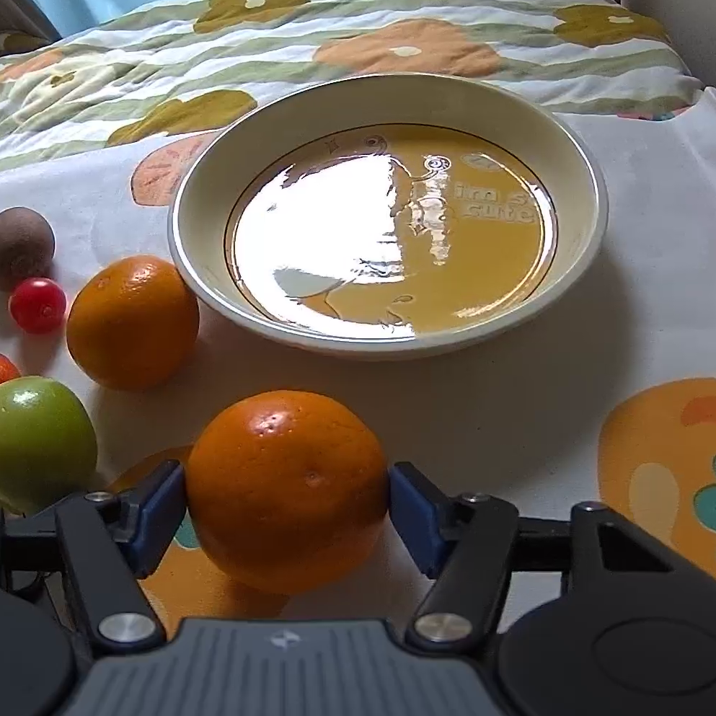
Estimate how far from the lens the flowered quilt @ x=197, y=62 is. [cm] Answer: 86.8
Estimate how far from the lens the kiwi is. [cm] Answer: 27.1
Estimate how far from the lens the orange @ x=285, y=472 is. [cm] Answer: 12.1
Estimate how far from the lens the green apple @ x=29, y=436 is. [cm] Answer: 17.0
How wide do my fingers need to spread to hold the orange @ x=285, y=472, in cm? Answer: 5.0
